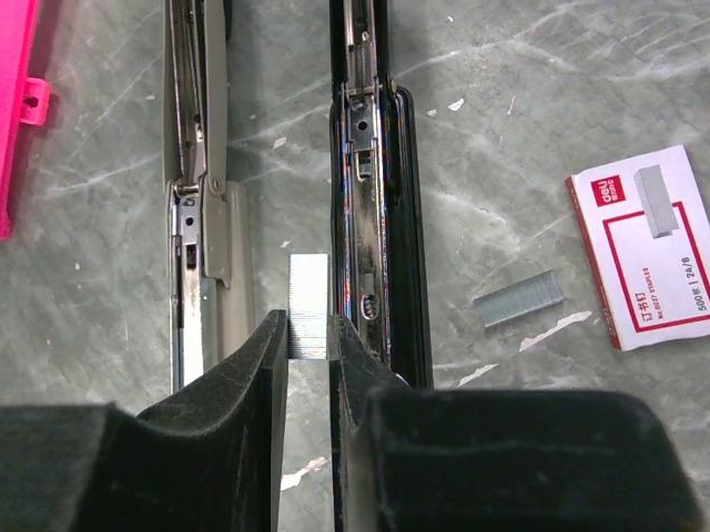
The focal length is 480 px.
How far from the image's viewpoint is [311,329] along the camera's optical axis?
146 millimetres

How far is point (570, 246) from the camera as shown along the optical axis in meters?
0.196

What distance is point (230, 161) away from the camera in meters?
0.234

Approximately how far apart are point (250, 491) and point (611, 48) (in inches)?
8.32

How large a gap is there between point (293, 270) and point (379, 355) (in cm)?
5.8

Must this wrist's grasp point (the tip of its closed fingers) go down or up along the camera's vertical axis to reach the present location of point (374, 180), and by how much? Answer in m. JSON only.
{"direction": "up", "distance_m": 0.051}

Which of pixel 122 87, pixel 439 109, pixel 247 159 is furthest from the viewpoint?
pixel 122 87

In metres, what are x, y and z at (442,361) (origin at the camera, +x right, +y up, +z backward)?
(0.036, -0.040, -0.204)

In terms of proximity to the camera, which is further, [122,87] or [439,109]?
[122,87]

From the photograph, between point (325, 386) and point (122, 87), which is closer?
point (325, 386)

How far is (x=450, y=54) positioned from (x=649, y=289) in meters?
0.124

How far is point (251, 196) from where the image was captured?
230mm

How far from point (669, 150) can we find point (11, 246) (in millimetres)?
324

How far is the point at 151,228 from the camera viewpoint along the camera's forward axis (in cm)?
24.2

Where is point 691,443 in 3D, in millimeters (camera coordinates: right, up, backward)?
(123, -65, -182)

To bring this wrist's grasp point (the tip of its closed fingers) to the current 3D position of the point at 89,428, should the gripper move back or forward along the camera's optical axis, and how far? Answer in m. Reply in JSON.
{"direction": "back", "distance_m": 0.117}

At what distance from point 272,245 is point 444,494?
0.202 meters

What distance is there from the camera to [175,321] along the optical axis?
204 mm

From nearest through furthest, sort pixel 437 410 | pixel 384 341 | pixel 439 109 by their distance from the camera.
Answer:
1. pixel 437 410
2. pixel 384 341
3. pixel 439 109

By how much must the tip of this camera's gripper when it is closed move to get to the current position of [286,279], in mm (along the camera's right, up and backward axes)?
(-19, 12, -74)

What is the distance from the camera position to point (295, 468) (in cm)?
21.6

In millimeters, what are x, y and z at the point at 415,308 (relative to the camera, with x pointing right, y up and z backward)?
(24, -18, -200)

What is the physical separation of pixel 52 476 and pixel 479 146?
0.201 m

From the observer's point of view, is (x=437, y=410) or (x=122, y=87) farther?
(x=122, y=87)

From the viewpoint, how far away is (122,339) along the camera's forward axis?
0.242 meters

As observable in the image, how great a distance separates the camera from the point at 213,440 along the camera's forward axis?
5.1cm

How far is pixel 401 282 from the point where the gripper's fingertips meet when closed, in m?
0.060
